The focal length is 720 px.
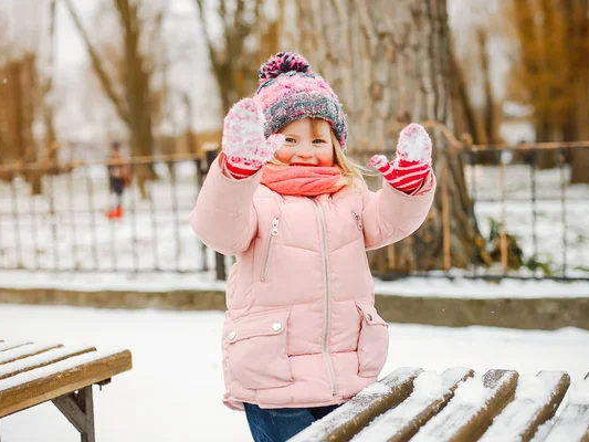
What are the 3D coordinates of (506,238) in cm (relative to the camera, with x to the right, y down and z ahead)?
(173, 14, 582)

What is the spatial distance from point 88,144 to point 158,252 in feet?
136

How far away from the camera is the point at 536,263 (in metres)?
5.57

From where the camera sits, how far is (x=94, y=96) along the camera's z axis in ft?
160

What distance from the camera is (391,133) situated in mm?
5568

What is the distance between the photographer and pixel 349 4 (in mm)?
5567

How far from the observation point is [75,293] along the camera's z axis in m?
6.17

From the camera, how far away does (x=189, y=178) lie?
32.8 metres

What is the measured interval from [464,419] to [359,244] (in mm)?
681

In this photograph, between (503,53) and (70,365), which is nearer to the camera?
(70,365)

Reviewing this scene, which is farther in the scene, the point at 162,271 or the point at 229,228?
the point at 162,271

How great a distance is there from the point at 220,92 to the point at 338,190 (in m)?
18.4

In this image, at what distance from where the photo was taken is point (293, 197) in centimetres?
214

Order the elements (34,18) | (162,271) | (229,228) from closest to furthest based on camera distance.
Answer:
(229,228) → (162,271) → (34,18)

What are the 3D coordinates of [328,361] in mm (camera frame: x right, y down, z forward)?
(96, 396, 2012)

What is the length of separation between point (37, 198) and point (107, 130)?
31.9 metres

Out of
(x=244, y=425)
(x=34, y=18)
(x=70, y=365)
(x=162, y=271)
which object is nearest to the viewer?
(x=70, y=365)

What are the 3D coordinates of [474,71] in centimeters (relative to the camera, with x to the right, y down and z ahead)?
(1025, -852, 4059)

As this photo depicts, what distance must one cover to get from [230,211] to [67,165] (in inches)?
196

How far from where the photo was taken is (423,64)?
5.69 m

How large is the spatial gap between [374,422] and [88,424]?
1503mm

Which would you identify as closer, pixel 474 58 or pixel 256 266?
pixel 256 266

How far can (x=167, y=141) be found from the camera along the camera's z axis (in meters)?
56.1
